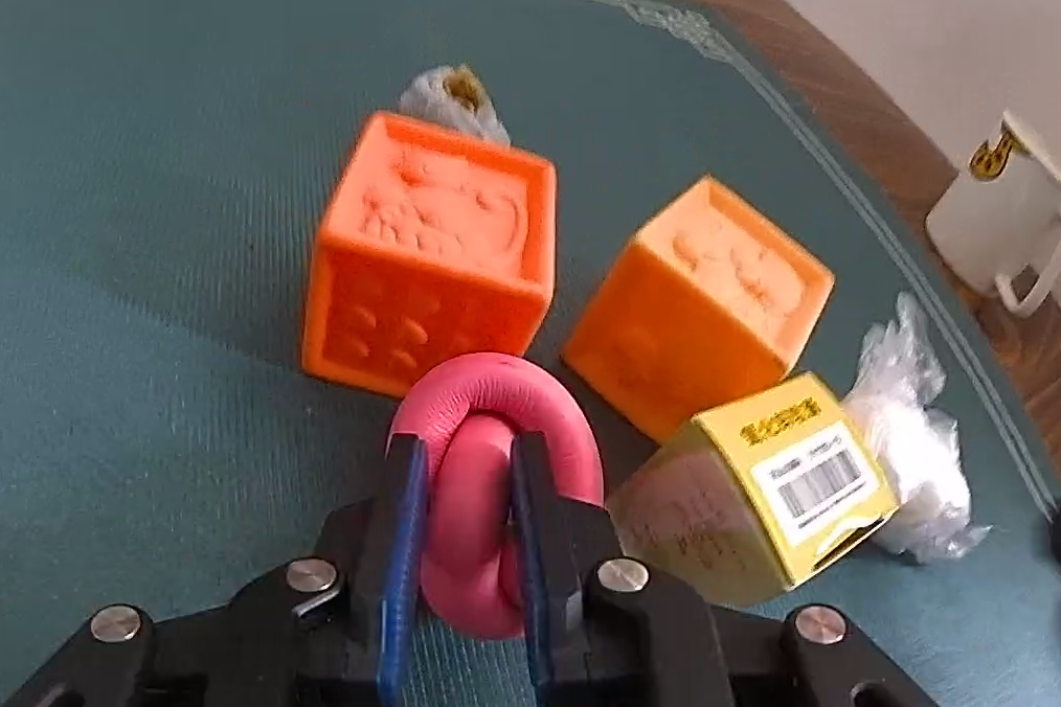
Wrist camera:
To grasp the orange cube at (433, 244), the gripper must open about 5.2 cm.
